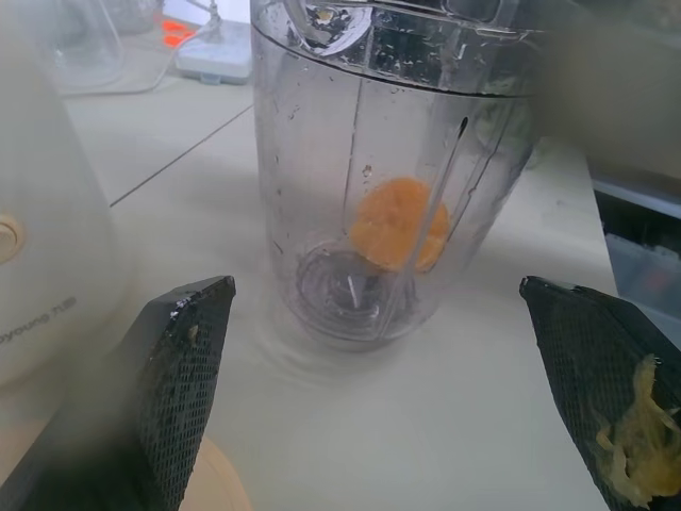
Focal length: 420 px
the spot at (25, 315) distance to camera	18.7 cm
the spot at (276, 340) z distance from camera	23.0 cm
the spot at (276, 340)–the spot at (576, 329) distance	17.4 cm
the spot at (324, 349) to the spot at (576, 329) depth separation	14.9 cm
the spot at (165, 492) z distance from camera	6.3 cm
